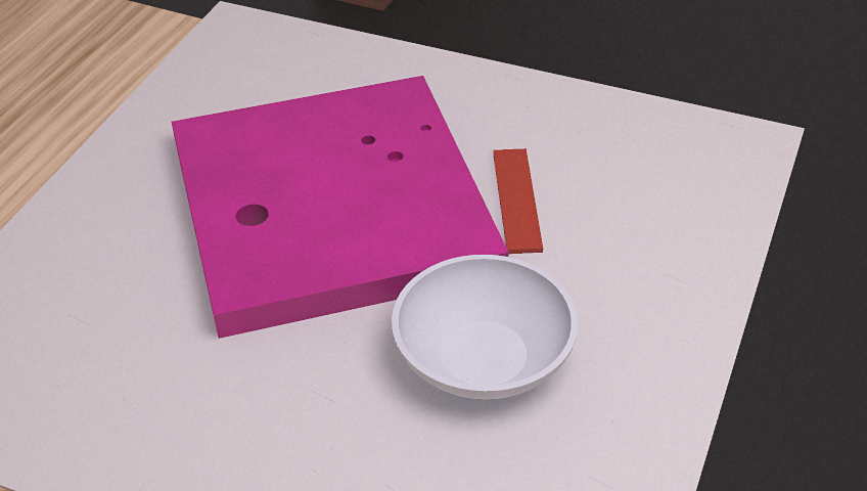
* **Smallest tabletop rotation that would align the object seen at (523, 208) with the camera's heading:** 2 degrees
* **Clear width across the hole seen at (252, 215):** 19 millimetres
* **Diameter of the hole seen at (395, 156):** 10 millimetres
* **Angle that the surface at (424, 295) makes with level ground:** 59 degrees
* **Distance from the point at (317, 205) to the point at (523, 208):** 124 millimetres
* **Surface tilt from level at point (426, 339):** 38 degrees
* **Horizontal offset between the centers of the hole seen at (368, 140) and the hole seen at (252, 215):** 95 millimetres
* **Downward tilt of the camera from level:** 43 degrees
